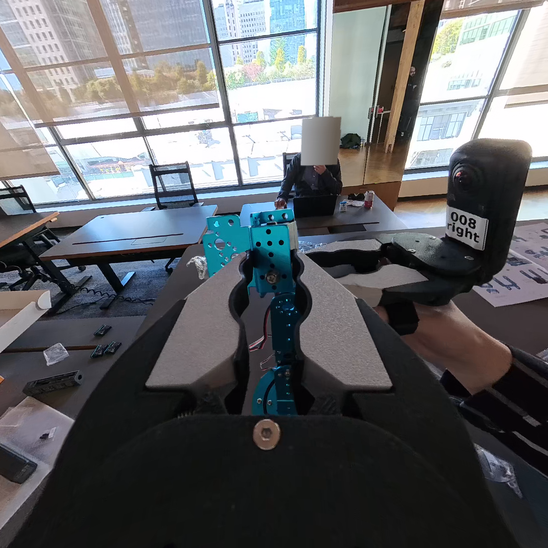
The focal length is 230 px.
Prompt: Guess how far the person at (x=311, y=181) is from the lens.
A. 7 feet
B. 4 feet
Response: A.

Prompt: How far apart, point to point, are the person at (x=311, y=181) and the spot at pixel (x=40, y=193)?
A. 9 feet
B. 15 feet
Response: B.

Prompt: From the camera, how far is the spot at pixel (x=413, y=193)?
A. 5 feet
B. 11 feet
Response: B.

